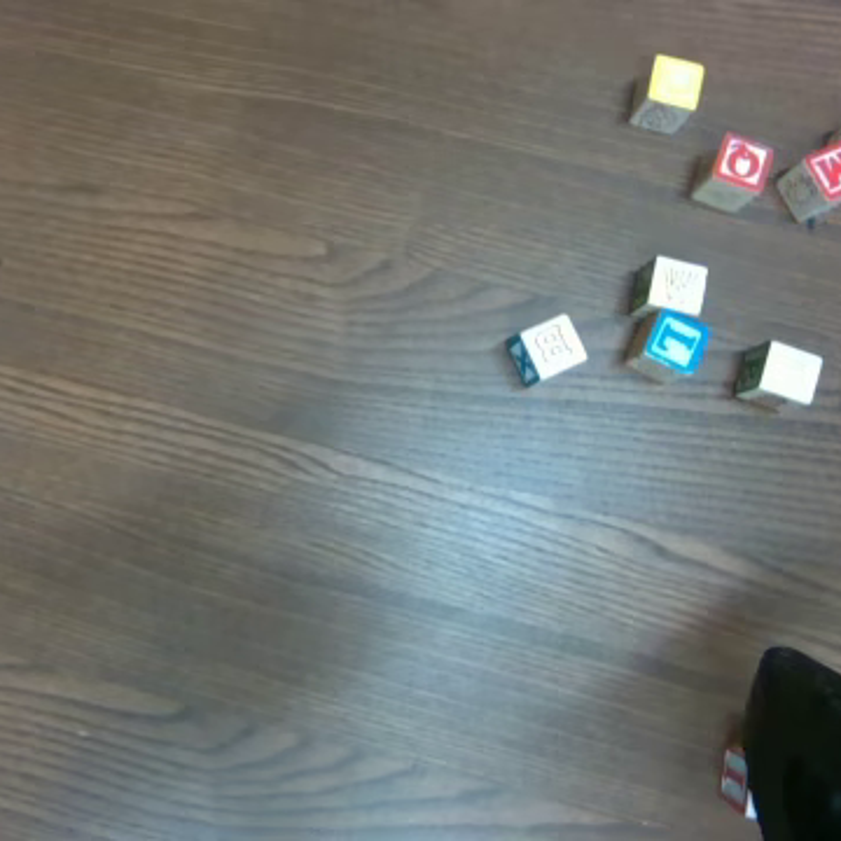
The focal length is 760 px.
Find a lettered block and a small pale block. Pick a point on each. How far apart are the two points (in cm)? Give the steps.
Lettered block: at (669, 94), depth ≈ 45.0 cm
Small pale block: at (545, 349), depth ≈ 42.8 cm
Offset across the image ≈ 17.4 cm
Depth offset = 45.0 − 42.8 = 2.2 cm
Straight-line distance = √(offset across the image² + depth offset²) = √(17.4² + 2.2²) = 17.5 cm
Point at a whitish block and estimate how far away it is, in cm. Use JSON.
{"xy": [673, 279], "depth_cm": 43.4}
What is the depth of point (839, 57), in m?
0.49
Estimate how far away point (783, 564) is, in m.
0.44
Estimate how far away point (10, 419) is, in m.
0.45
